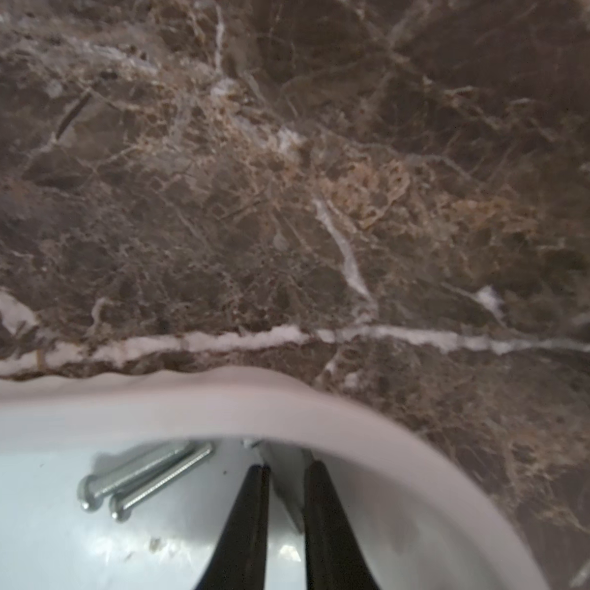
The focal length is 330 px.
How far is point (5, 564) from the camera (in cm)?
10.2
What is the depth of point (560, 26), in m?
0.112
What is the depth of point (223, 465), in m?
0.105
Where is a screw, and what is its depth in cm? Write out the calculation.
Pixel: (96, 486)
Edges: (78, 500), (175, 441)
Size in the image = sqrt((175 - 78)^2 + (500 - 441)^2) = 114 px
True size: about 3.5 cm
Depth = focal length * true size / size in the image = 330 * 3.5 / 114 = 10.1 cm
